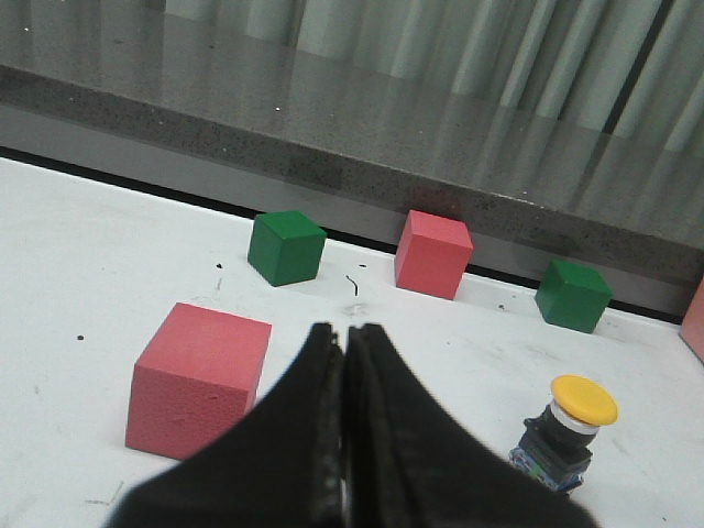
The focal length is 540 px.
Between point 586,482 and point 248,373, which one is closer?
point 248,373

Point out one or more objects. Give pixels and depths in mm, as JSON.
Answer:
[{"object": "pink cube", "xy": [199, 377], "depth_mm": 271}]

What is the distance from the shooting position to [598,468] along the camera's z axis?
37.3 cm

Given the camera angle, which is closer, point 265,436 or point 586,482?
point 265,436

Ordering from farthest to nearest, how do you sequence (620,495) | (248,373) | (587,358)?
(587,358), (620,495), (248,373)

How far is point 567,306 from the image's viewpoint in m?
0.526

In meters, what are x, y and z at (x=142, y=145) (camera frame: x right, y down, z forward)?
(-0.216, -0.096, 0.558)

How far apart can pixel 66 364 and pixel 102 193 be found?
0.256 meters

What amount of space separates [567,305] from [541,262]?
0.229 ft

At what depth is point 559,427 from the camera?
1.028 ft

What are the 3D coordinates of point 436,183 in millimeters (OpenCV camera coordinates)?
(85, -58, 551)

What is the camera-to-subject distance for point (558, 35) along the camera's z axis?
3.560 feet

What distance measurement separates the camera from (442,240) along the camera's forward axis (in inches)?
19.72

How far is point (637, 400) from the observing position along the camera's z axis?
456 mm

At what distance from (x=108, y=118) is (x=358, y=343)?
523 mm

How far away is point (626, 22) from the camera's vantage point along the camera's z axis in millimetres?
1048

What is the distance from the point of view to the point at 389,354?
0.333 feet

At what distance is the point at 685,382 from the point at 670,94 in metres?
0.829
